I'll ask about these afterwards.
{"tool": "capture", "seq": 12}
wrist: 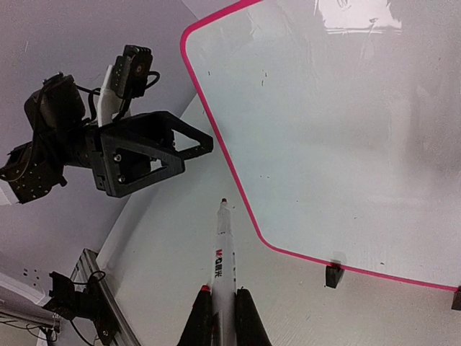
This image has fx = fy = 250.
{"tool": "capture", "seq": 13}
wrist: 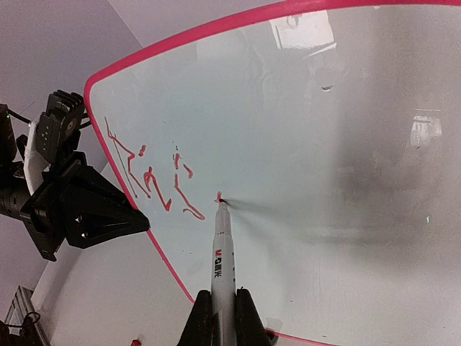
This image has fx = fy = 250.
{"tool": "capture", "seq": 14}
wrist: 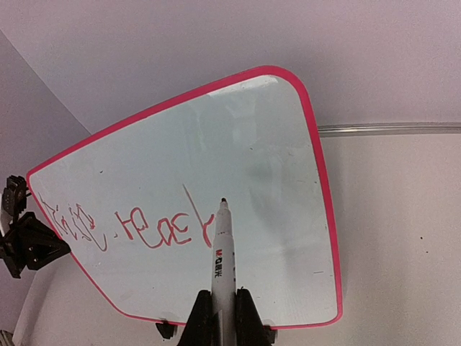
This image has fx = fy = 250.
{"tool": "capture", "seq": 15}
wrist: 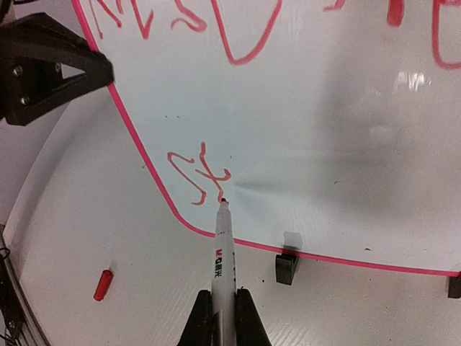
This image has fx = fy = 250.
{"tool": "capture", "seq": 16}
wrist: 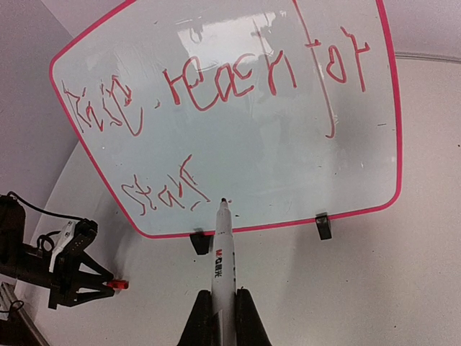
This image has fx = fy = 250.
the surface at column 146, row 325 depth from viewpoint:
0.298m
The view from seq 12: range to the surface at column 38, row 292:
0.348m
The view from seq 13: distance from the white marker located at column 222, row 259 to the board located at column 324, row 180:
0.061m
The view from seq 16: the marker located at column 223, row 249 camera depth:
0.109m
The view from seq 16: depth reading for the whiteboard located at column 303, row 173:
0.235m
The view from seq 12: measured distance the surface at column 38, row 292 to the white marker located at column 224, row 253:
0.476m
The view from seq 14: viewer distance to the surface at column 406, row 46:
0.289m
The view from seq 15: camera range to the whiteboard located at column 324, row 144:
0.111m
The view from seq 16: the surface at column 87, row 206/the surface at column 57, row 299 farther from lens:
The surface at column 87, row 206
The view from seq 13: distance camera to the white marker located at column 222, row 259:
0.104m
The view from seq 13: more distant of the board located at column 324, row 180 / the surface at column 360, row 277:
The surface at column 360, row 277
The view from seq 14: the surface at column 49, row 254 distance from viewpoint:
0.298m
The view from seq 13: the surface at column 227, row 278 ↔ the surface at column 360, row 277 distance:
0.102m
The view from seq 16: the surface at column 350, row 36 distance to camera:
0.156m
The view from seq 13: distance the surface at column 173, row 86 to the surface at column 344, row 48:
0.083m
